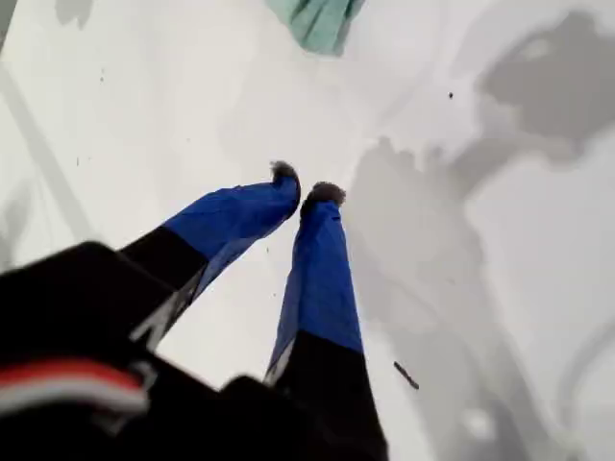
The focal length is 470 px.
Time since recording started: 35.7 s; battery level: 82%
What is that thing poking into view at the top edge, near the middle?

A piece of teal cloth

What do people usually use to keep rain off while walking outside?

An umbrella

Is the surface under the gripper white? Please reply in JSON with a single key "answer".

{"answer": "yes"}

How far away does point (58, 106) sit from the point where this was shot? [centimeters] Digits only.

42.6

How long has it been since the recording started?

35.7 s

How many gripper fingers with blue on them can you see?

There are two blue gripper fingers.

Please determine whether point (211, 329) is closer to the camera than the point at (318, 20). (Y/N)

N.

